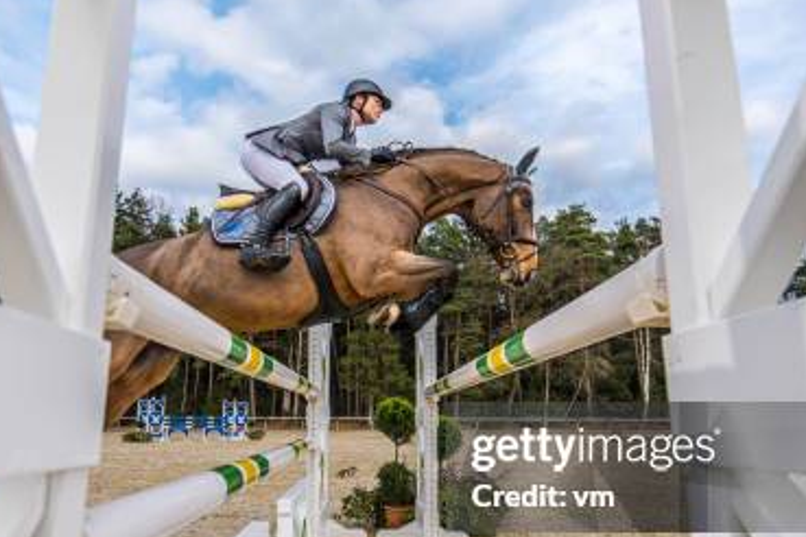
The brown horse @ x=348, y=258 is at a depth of 3.50 meters.
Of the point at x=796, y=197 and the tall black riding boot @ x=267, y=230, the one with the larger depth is the tall black riding boot @ x=267, y=230.
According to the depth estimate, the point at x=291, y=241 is 3.41 meters from the camera.
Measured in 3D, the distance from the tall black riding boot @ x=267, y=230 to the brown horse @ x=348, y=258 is 0.40 meters.
